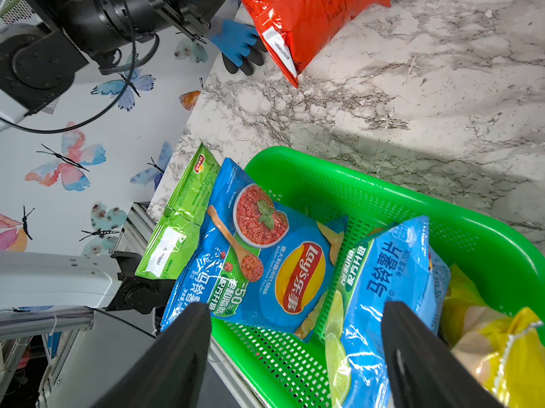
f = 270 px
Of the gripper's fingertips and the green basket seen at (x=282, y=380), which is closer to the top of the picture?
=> the gripper's fingertips
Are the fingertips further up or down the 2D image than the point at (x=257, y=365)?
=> up
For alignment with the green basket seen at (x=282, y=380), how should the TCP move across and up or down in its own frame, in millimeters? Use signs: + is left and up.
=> (+9, -282)
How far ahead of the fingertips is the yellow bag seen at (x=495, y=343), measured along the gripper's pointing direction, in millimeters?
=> 28
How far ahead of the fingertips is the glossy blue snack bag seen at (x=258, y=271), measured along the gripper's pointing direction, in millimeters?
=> 146
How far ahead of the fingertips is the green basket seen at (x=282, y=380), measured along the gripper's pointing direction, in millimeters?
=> 124
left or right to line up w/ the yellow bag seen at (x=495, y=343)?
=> right
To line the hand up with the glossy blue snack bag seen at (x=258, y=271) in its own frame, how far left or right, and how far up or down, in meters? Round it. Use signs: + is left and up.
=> (+0.03, -0.13)
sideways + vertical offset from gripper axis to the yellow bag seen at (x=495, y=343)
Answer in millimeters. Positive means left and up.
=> (-111, -57)
